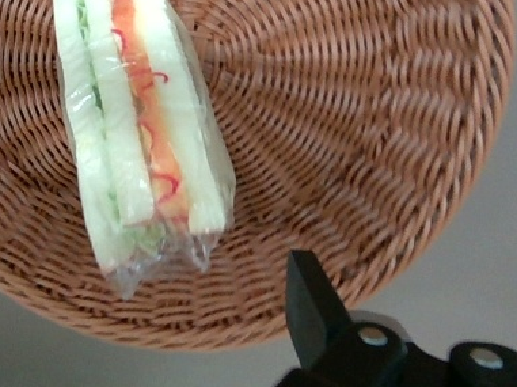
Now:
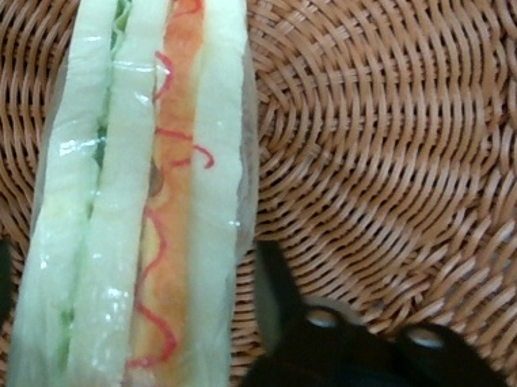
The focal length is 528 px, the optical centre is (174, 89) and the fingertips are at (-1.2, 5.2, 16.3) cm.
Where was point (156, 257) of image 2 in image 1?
[152, 143]
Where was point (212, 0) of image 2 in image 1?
out of view
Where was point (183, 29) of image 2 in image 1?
[121, 8]
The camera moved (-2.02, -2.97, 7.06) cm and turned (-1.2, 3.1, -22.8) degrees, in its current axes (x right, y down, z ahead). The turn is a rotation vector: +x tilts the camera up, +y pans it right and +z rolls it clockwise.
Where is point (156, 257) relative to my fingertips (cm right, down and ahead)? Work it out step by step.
Same point in image 1: (152, 143)
Lens distortion: small
Without the rotation = (152, 143) rotated by (1.2, -3.1, 22.8) degrees = (107, 114)
Shift in y = 114 - 257 = -143 px
Pixels from centre = 114 - 89 = 25 px
Depth = (focal length * move down - pixels from centre * move ahead) / shift = (528 * (-2.97) - 25 * 7.06) / (-143) = (-1568.16 - 176.5) / (-143) = -1744.66 / (-143) = 12.2 cm
Right of the camera = (x - centre x) * depth / focal length = (156 - 174) * 12.2 / 528 = -0.4 cm
Down from the camera = (y - centre y) * depth / focal length = (257 - 89) * 12.2 / 528 = 3.9 cm
From the fingertips = (right, down, depth) - fingertips = (-0.4, 3.9, 12.2) - (-1.2, 5.2, 16.3) = (0.8, -1.3, -4.1) cm
Between the fingers? no
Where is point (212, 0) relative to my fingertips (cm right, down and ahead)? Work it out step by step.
Same point in image 1: out of view, so can't triangulate
Depth: about 15.3 cm
Right of the camera = (x - centre x) * depth / focal length = (212 - 174) * 15.3 / 528 = 1.1 cm
Down from the camera = (y - centre y) * depth / focal length = (0 - 89) * 15.3 / 528 = -2.6 cm
From the fingertips = (right, down, depth) - fingertips = (1.1, -2.6, 15.3) - (-1.2, 5.2, 16.3) = (2.3, -7.8, -1.0) cm
Between the fingers? no
